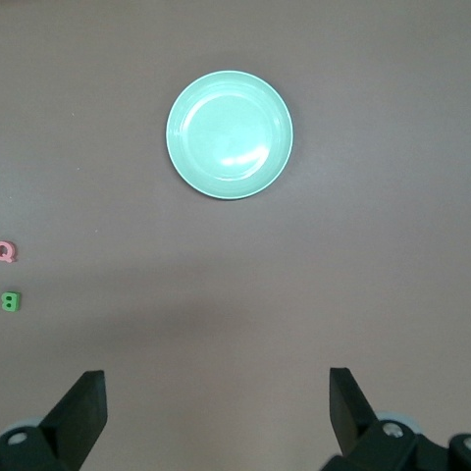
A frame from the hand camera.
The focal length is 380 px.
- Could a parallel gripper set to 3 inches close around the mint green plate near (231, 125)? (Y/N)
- N
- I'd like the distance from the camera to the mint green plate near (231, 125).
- Somewhere near 606 millimeters.
